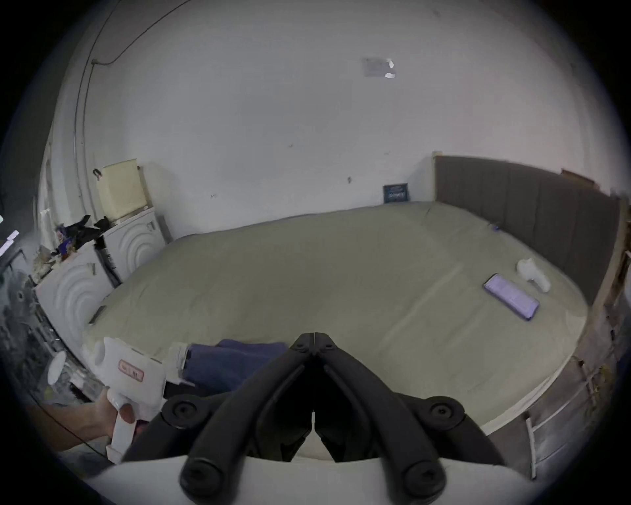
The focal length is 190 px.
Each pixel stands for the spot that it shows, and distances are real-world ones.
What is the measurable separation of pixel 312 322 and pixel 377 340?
0.14 m

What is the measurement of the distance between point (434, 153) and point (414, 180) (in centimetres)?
23.8

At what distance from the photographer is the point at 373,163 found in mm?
1067

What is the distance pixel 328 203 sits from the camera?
120.3 cm

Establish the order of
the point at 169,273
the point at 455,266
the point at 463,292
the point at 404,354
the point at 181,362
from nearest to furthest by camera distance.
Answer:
the point at 181,362 → the point at 404,354 → the point at 463,292 → the point at 455,266 → the point at 169,273

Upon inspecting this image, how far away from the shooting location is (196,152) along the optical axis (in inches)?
41.98

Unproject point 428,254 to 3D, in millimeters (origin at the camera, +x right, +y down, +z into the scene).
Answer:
(350, 4, 513)

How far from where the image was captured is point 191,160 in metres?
1.09

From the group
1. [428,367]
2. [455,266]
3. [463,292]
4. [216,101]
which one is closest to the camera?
[428,367]

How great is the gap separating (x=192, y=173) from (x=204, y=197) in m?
0.22

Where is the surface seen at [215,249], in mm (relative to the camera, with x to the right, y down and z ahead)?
(-523, -17, 890)

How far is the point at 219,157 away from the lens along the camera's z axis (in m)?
1.09

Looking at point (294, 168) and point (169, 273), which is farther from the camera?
point (294, 168)

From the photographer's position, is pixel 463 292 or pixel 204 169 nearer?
pixel 463 292

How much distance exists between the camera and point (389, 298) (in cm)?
39.7

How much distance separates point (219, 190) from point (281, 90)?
818mm

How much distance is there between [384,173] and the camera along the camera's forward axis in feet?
3.57

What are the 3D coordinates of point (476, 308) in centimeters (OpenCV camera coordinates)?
(35.2, 12.1, 29.9)

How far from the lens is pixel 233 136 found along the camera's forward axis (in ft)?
3.35

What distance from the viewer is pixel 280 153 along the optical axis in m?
1.07

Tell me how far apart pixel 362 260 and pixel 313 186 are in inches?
30.14

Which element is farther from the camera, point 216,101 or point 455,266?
point 216,101

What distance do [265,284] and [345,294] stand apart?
239 millimetres
